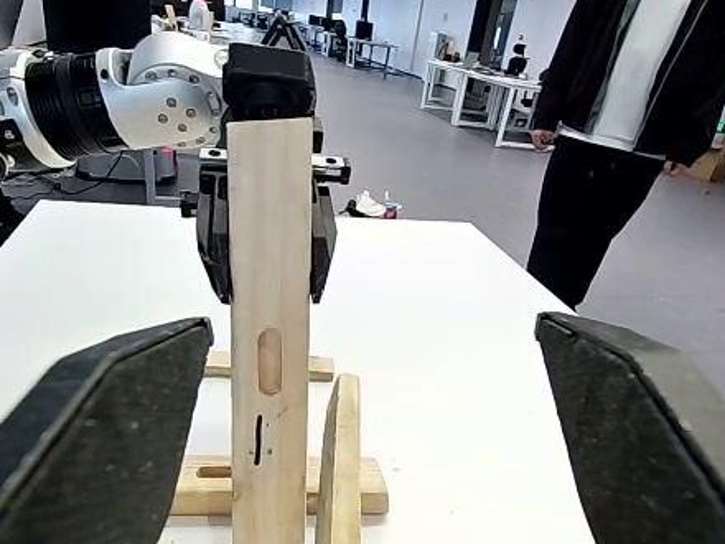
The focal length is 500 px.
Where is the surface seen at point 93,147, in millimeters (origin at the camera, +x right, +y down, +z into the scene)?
(-169, -78, 317)

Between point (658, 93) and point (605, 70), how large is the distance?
0.129 meters

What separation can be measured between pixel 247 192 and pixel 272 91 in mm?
47

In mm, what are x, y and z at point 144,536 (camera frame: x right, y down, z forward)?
(-33, 40, 72)

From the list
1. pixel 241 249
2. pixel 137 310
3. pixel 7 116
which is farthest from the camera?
pixel 137 310

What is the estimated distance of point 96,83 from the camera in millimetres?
300

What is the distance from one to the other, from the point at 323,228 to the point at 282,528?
0.495 ft

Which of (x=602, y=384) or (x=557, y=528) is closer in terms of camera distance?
(x=602, y=384)

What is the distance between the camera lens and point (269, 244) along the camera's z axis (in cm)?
22.0

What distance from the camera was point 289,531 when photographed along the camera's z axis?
24.1 centimetres

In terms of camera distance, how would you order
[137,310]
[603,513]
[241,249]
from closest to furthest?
[603,513], [241,249], [137,310]

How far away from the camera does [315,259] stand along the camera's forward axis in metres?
0.243

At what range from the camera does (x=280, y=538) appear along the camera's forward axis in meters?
0.241

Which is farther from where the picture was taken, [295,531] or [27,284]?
[27,284]

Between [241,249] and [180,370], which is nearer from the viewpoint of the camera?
[180,370]

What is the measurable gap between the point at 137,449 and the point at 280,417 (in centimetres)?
16.7

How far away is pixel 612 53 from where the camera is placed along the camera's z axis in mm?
1204

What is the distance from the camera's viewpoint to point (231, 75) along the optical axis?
0.218 metres

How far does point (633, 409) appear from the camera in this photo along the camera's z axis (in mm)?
66

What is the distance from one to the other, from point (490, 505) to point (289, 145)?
0.284 metres

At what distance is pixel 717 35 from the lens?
1122 mm

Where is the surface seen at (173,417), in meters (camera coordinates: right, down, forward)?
(-0.032, 0.025, 0.083)

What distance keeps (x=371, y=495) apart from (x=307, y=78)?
25.5 cm
